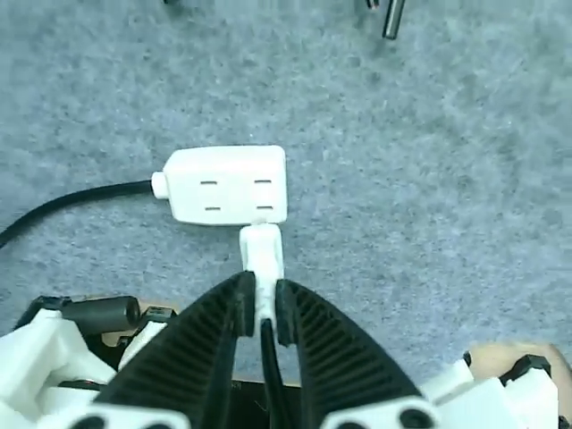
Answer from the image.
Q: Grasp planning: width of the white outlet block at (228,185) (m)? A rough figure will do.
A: roughly 0.03 metres
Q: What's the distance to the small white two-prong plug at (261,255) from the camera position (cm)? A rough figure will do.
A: roughly 14 centimetres
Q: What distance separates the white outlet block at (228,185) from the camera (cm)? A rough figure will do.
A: roughly 16 centimetres
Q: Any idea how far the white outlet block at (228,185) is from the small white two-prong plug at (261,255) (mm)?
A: roughly 35 millimetres
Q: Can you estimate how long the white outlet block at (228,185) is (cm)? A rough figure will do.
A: roughly 6 centimetres
